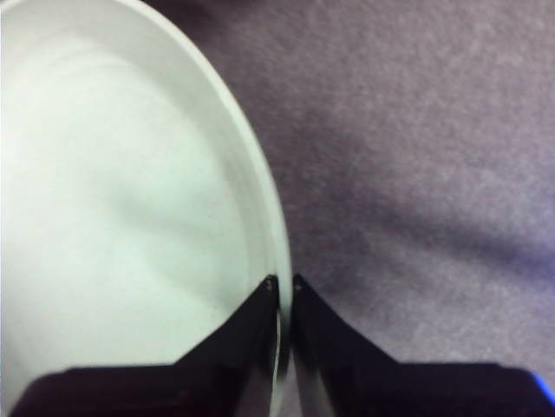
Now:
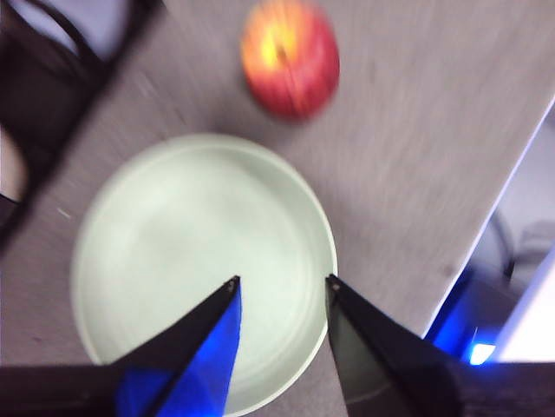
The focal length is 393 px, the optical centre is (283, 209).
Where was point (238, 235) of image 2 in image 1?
[189, 209]
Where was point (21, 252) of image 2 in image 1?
out of view
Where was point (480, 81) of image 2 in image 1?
out of view
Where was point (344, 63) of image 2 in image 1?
out of view
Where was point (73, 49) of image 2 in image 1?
out of view
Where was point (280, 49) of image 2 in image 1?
out of view
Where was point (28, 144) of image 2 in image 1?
out of view
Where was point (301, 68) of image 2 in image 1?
out of view
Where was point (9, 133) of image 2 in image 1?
out of view
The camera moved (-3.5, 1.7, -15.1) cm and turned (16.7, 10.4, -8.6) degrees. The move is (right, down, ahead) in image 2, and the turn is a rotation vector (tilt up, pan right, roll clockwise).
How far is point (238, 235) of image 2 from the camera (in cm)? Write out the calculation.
In image 1: (189, 209)
Lens distortion: small
Without the rotation = (189, 209) rotated by (-16.7, -10.4, 8.6) degrees = (95, 309)
Disparity in x = 95 - 238 = -143 px
Pixels from centre = 95 - 283 = -188 px
Depth = (focal length * move right - pixels from centre * move ahead) / disparity = (393 * (-3.5) - (-188) * (-15.1)) / (-143) = (-1375.5 - 2838.8) / (-143) = -4214.3 / (-143) = 29.5 cm
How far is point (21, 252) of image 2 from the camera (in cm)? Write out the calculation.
In image 1: out of view, so can't triangulate
Depth: about 33.4 cm
